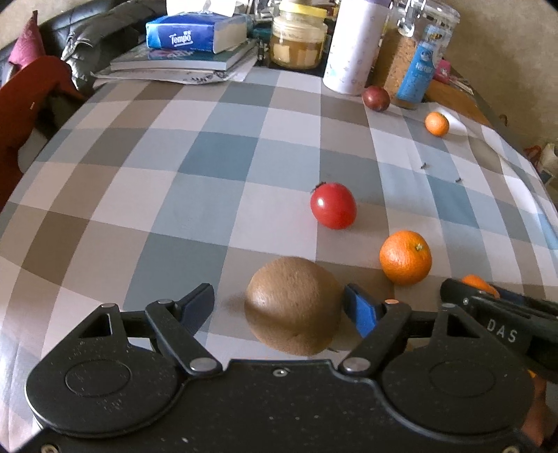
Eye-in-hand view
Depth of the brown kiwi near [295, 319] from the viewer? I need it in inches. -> It's about 4.8in away.
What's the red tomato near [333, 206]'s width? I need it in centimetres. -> Probably around 3.6cm.
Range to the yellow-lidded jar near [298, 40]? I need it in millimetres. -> That's 328mm.
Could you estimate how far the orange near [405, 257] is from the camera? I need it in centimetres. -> 16.9cm, roughly.
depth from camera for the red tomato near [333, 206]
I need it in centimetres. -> Estimated at 18.9cm.
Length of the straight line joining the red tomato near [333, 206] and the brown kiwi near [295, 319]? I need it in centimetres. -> I get 9.6cm.
